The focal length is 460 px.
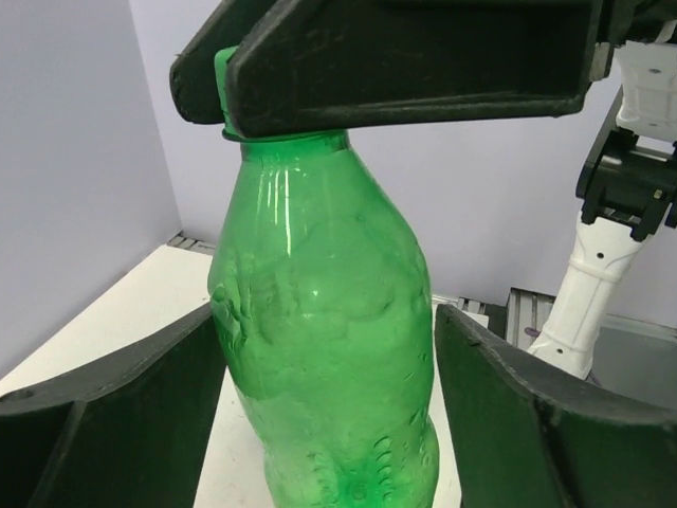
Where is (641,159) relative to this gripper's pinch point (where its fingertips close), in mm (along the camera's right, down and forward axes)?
(279, -105, 260)

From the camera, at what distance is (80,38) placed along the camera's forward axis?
2.406ft

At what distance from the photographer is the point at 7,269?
2.269 feet

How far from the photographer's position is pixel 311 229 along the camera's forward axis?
0.093 metres

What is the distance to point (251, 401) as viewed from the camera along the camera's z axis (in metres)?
0.117

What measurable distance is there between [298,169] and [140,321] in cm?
81.5

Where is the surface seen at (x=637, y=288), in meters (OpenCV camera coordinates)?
(0.517, 0.059, 0.774)

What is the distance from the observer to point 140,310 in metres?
0.837

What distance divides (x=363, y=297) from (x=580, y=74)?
69 mm

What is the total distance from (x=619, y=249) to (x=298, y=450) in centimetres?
42.6

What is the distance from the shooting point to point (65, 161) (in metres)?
0.748

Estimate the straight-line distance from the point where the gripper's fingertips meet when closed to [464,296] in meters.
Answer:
0.799

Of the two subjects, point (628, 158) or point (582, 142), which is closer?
point (628, 158)

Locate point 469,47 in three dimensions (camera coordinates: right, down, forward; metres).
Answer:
(0.028, -0.044, 0.097)

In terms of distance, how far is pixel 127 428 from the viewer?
3.23 inches

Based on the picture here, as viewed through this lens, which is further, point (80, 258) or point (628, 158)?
point (80, 258)

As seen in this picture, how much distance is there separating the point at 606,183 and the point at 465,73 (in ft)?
1.290

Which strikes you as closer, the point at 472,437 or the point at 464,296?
the point at 472,437

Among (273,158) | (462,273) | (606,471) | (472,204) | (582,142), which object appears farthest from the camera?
(462,273)

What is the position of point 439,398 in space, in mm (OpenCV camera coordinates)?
(149, 213, 669)

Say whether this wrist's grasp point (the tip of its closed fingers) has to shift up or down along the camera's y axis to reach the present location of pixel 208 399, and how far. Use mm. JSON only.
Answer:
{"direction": "down", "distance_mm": 22}

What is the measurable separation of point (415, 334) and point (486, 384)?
21mm

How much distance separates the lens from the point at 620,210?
42.7 centimetres

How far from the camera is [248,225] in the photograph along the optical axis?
0.315ft

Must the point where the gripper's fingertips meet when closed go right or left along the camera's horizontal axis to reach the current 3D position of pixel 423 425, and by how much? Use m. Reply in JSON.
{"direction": "right", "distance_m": 0.026}

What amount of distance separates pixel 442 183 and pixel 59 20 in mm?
652

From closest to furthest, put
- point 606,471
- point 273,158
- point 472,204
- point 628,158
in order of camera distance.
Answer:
point 606,471
point 273,158
point 628,158
point 472,204
